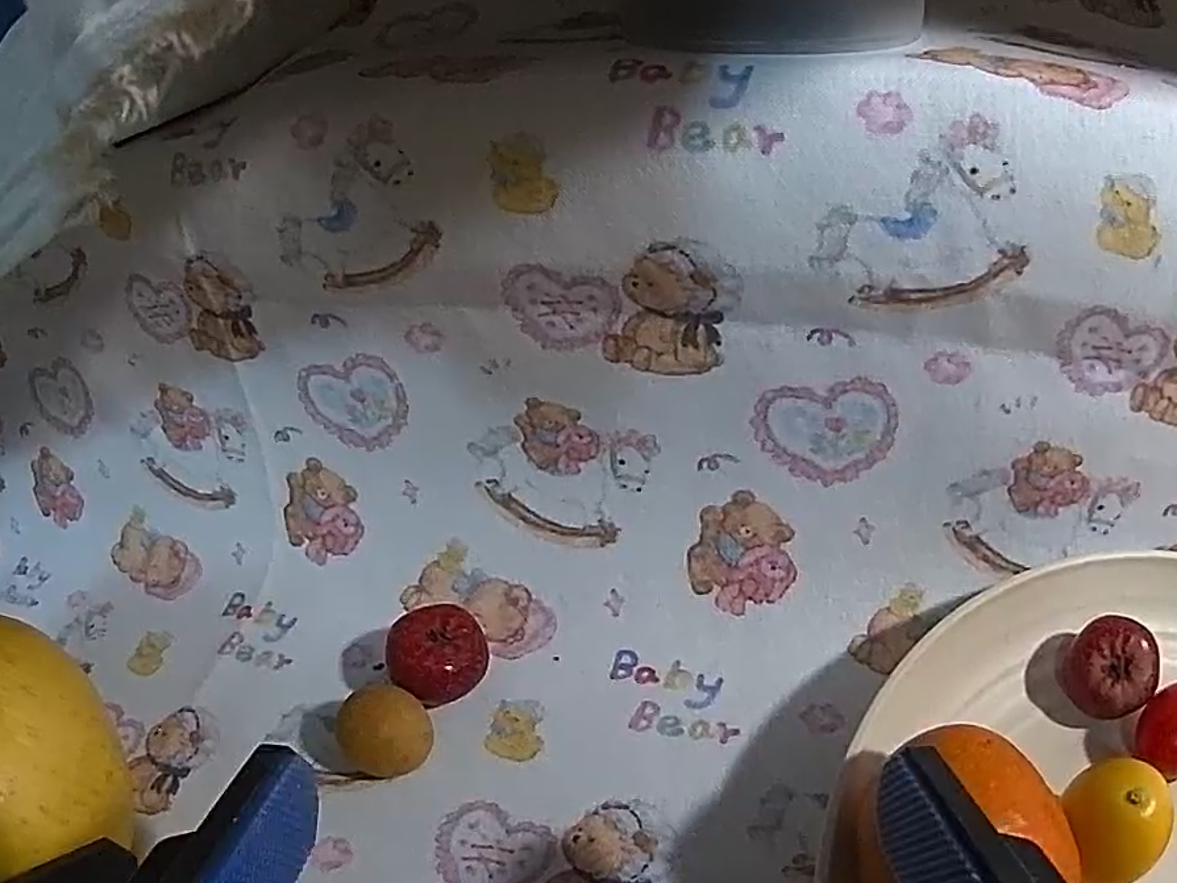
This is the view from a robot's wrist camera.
Q: Using column numbers that increase to the right, is the column of the small red fruit at (437, 653) the bigger number compared with the dark red fruit at (1110, 666)? Format: JSON
A: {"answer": "no"}
Q: If a horizontal line sweeps up the photo from its bottom edge, which would it touch first, the dark red fruit at (1110, 666) or the yellow fruit at (1118, 816)? Format: JSON
A: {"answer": "the yellow fruit"}
Q: Which way would a fan aimed from the dark red fruit at (1110, 666) at the small red fruit at (437, 653) push the air, left or right as seen by the camera? Format: JSON
A: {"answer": "left"}
Q: A caption banner slides in from one edge of the photo. From which edge, bottom or top, must it come to cover the yellow fruit at (1118, 816) before the small red fruit at (437, 653)? Format: JSON
A: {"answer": "bottom"}
